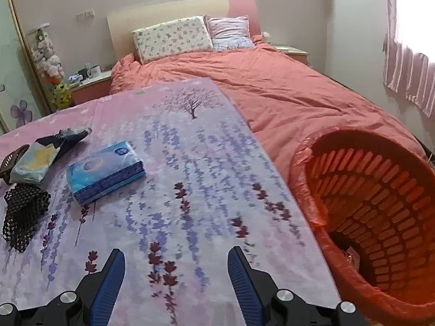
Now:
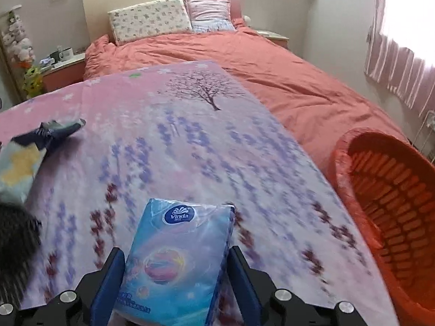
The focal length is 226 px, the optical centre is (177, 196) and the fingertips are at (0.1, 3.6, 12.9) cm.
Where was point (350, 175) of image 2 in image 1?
[306, 164]
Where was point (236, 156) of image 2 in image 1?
[196, 151]
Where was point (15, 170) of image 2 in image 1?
[36, 161]
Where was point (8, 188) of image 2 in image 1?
[30, 172]
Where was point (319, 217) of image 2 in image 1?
[256, 194]
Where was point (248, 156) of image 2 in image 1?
[206, 151]
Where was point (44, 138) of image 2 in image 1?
[59, 140]
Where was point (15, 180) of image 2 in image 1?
[36, 167]
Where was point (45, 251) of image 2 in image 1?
[50, 214]
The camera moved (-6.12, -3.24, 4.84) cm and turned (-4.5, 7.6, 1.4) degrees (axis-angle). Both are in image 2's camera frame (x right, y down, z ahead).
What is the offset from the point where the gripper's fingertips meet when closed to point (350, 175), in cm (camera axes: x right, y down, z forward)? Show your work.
In image 1: (306, 164)
Lens distortion: too large to triangulate
Depth by eye ~ 17.2 cm
Right of the camera ~ 16.8 cm
Down from the camera ~ -2.0 cm
Offset = (right, down, depth) - fingertips = (16.8, -2.0, 17.2) - (0.1, 3.6, 12.9) = (16.7, -5.6, 4.3) cm
Would closing now pinch that exact spot? no
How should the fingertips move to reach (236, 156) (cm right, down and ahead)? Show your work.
In image 1: (196, 151)
Lens distortion: small
Corrected for the turn = (196, 151) rotated by (4.5, -7.6, -1.4) degrees = (165, 132)
Parallax in x = 165 - 236 = -71 px
Pixels from centre = 165 - 177 = -12 px
Depth = (focal length * move right - pixels from centre * move ahead) / parallax = (226 * (-6.12) - (-12) * 4.84) / (-71) = (-1383.12 - (-58.08)) / (-71) = -1325.04 / (-71) = 18.7 cm
Right of the camera = (x - centre x) * depth / focal length = (236 - 177) * 18.7 / 226 = 4.9 cm
Down from the camera = (y - centre y) * depth / focal length = (156 - 196) * 18.7 / 226 = -3.3 cm
Offset = (right, down, depth) - fingertips = (4.9, -3.3, 18.7) - (0.1, 3.6, 12.9) = (4.8, -6.9, 5.8) cm
Would closing now pinch that exact spot? no
